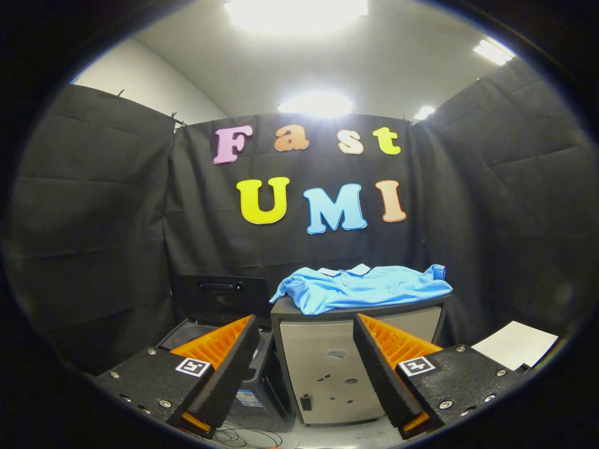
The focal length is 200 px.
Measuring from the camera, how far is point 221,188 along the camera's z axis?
3.842 ft

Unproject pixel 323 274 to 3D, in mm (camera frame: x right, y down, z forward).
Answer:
(67, 160, 557)

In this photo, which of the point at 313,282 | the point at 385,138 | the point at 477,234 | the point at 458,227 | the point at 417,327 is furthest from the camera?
the point at 385,138

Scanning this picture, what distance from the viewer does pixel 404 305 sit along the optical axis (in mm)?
320

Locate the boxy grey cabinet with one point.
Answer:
(337, 368)

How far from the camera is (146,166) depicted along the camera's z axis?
908 millimetres

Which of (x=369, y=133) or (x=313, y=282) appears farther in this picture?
(x=369, y=133)

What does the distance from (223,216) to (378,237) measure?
921 mm

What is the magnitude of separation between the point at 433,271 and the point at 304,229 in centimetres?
84.7

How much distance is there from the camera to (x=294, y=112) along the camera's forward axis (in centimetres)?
127.5

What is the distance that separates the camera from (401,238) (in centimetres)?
111.7

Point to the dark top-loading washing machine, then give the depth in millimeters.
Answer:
[198, 330], 582 millimeters

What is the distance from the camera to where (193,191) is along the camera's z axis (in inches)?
43.62

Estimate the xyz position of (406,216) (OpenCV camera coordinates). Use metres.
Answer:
(0.652, -0.061, 1.130)

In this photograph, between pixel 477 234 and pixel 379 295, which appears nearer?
pixel 379 295

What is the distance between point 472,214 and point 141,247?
1.73 metres

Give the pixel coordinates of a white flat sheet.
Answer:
(515,344)

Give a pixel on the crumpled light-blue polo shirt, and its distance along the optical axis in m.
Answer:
(360, 287), 0.410 m

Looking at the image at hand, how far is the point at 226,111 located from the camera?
254.6 cm

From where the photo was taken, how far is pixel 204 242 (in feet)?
3.57

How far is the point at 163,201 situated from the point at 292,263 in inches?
35.14
